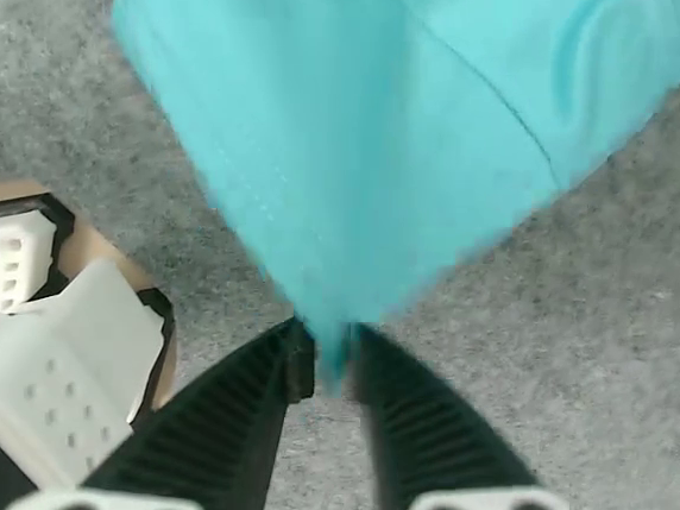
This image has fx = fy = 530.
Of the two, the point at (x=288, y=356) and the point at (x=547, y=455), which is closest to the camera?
The point at (x=288, y=356)
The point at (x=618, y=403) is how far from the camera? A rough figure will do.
255 mm
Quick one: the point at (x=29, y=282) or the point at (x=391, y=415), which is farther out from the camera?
The point at (x=29, y=282)
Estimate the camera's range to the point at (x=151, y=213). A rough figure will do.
209 mm
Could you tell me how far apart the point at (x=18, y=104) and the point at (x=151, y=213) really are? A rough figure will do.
58 mm
